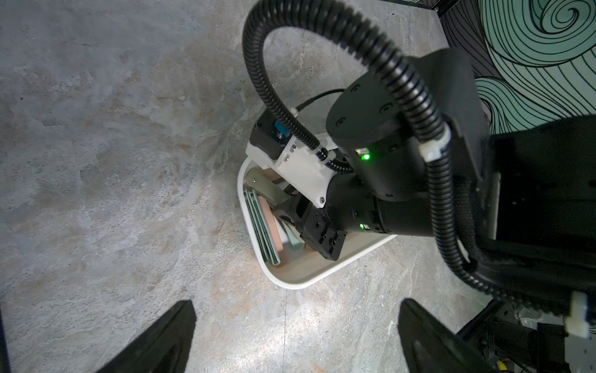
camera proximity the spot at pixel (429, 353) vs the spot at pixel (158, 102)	spot at pixel (429, 353)
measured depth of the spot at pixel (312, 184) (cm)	20.2
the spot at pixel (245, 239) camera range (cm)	28.7
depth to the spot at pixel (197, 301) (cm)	25.2
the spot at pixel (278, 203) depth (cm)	28.1
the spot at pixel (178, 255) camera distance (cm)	25.3
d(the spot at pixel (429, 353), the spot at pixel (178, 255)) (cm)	26.1
